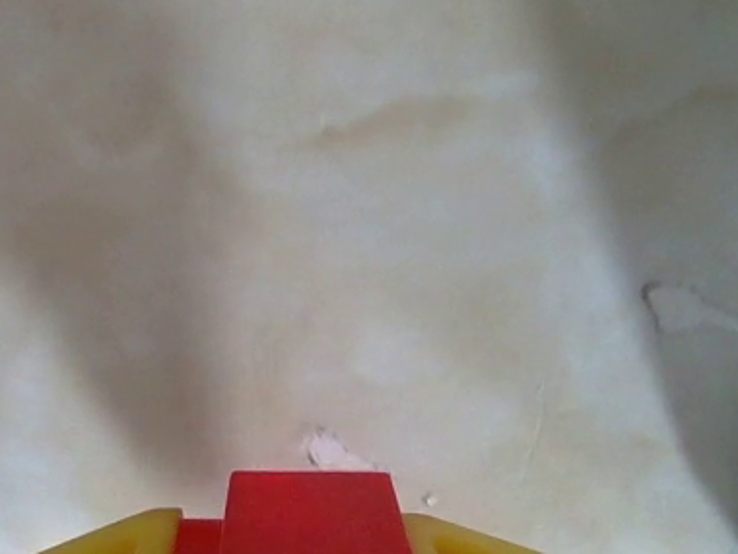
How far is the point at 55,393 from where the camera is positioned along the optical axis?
0.336 ft

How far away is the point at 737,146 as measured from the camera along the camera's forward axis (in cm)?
11.0

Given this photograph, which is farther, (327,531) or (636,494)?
(636,494)

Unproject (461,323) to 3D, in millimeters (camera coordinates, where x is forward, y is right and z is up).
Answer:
(108, 12, -6)

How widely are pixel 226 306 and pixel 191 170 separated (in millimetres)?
19

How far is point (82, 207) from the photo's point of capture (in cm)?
9.9

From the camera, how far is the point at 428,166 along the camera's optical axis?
0.343 feet

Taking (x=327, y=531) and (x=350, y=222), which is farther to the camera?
(x=350, y=222)

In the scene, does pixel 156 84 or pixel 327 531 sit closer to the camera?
pixel 327 531

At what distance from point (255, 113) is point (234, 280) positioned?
0.023 m

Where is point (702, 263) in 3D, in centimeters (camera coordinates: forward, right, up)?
(11.1, 4.5, 0.2)

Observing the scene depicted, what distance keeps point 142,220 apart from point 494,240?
4.8 centimetres

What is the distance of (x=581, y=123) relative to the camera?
106 millimetres

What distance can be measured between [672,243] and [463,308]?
0.099 ft

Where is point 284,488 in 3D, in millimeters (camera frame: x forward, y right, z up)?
(82, -9, -23)

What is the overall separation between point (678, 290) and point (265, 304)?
0.057 m

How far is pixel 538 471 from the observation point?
11.3 centimetres

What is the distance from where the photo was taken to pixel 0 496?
0.103m

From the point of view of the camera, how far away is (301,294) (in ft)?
0.344

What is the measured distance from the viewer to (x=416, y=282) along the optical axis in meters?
0.107

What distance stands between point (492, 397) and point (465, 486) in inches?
0.53
